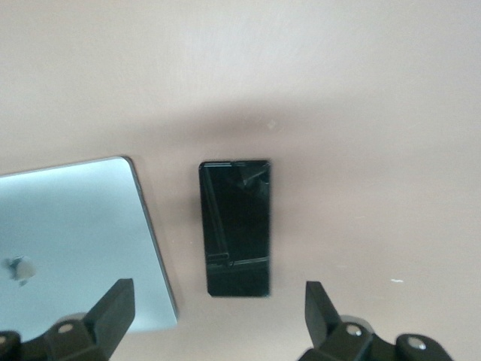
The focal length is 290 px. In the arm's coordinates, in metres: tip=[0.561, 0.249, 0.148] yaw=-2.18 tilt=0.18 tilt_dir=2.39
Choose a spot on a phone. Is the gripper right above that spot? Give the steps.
Phone: pixel (234, 187)
Going straight down, the gripper lands at: (233, 200)
Gap right in the picture ≈ 0.001 m
Gap up in the picture ≈ 0.014 m
Picture right, in the arm's axes = (cos(yaw), sin(yaw)) = (cos(-2.18), sin(-2.18)) = (-0.572, -0.820)
Picture up, in the arm's axes = (-sin(yaw), cos(yaw)) = (0.820, -0.572)
Move = gap right × picture right + gap up × picture up = 0.001 × (-0.572, -0.820) + 0.014 × (0.820, -0.572) = (0.011, -0.009) m
Goal = tip + move = (0.561, 0.249) + (0.011, -0.009) = (0.572, 0.240) m
Length of the move = √(0.011² + (-0.009)²) = 0.014 m
Lined up (within 0.02 m)? 0.014 < 0.02, so yes
